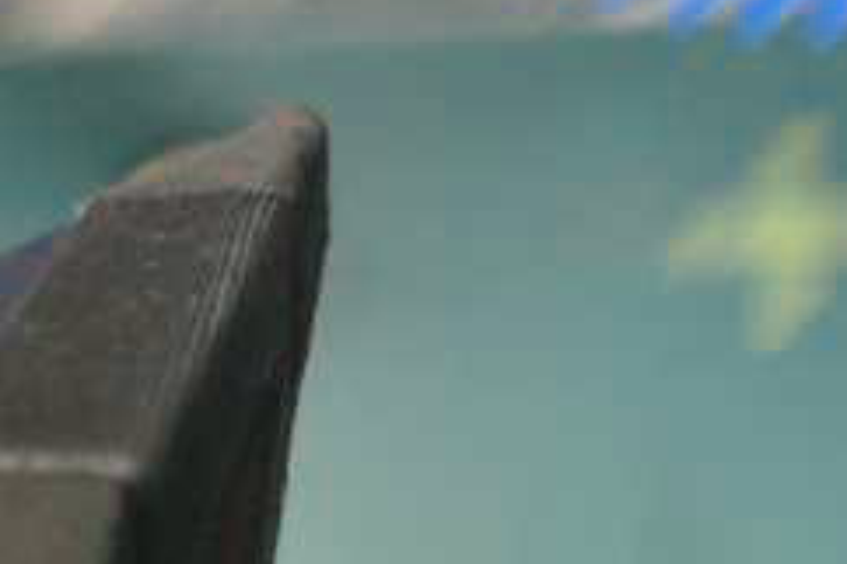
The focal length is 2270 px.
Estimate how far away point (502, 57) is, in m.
0.281
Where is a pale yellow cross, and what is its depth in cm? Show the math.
Pixel: (778, 229)
Opposite edges: (737, 184), (836, 283)
Apparent size = √((836 - 737)² + (283 - 184)²) = 140 px
Actual size ≈ 1.9 cm
Distance from the camera = focal length × actual size / apparent size = 2270 × 1.9 / 140 = 30.8 cm
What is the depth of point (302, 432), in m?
0.296
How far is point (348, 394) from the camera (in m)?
0.294
